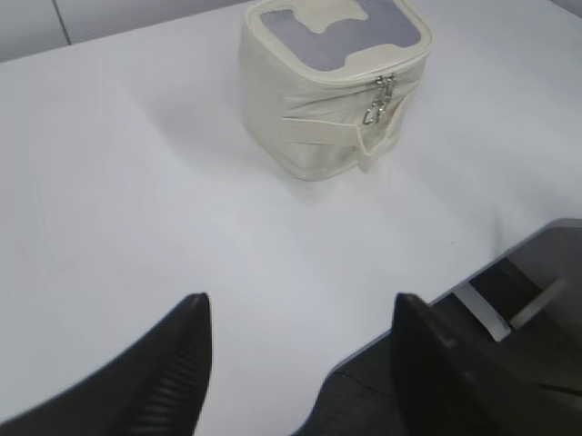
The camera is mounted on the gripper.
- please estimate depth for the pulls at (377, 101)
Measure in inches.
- about 17.0 inches
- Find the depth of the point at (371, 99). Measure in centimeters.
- about 43.0 centimeters
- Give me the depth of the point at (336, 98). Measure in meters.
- about 0.404 meters
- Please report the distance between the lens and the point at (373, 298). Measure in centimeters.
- about 40.6 centimeters
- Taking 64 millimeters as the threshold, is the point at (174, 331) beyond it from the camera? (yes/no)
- yes
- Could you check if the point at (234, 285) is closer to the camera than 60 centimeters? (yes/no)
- yes
